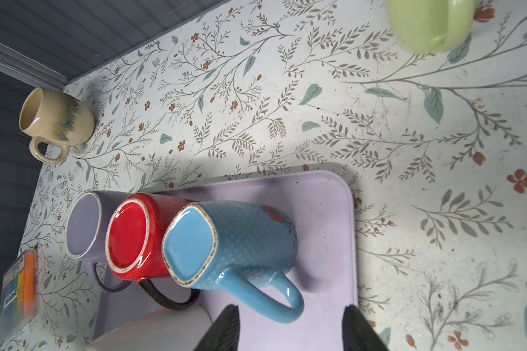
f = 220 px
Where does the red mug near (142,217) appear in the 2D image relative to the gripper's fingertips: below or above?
The red mug near (142,217) appears above the gripper's fingertips in the 2D image.
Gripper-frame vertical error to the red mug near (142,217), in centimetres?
The TCP, moving up or down in the tool frame to center on the red mug near (142,217), needs to go 3.4 centimetres down.
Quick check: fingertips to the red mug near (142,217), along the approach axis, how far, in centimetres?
Approximately 12.4 centimetres.
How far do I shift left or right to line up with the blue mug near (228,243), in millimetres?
42 millimetres to the left to line up with the blue mug near (228,243).
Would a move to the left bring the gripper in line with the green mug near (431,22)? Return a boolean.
False
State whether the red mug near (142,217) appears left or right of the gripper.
It's left for the red mug near (142,217).
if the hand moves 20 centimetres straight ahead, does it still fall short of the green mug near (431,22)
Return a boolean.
False
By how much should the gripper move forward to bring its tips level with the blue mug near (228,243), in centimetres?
About 6.1 centimetres, forward only.
